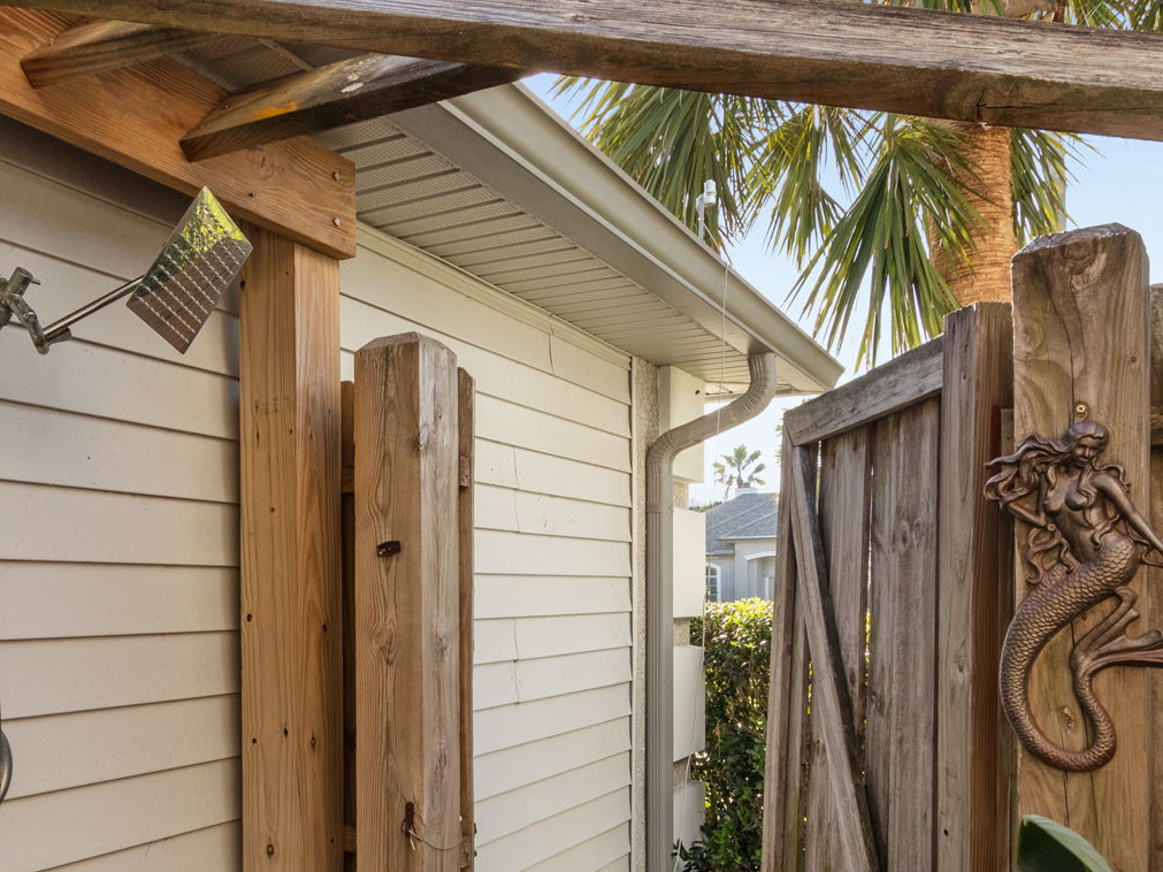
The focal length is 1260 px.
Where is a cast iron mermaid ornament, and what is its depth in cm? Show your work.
Pixel: (1077, 579)
Edge pixels: (1081, 405), (1086, 767)
Apparent size = √((1086 - 1081)² + (767 - 405)²) = 362 px
Physical size ≈ 42.2 cm
Depth = focal length × physical size / apparent size = 1260 × 42.2 / 362 = 146.9 cm
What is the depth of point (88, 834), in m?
1.932
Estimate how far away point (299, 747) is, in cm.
213.4
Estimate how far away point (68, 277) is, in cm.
195.3
